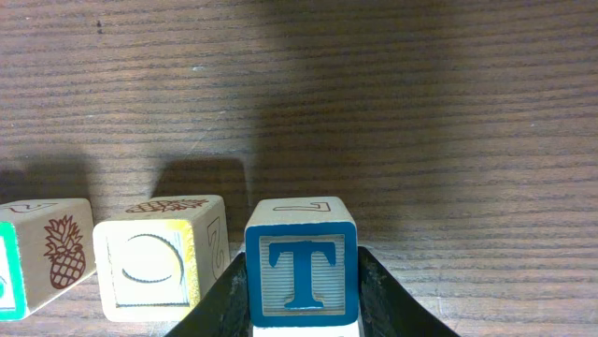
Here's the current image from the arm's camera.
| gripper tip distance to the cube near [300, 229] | 2.5cm |
